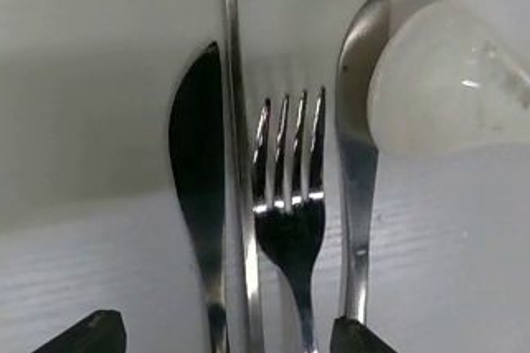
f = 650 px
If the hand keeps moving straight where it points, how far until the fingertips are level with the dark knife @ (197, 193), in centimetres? 4.7cm
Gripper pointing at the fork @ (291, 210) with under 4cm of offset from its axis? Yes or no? yes
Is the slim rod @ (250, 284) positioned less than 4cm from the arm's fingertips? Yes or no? no
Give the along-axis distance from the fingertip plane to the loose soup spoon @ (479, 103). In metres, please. 0.075m
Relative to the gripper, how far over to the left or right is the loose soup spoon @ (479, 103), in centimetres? right: 7.4cm
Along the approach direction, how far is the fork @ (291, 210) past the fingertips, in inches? 2.0in
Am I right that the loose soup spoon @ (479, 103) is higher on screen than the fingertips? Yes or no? yes
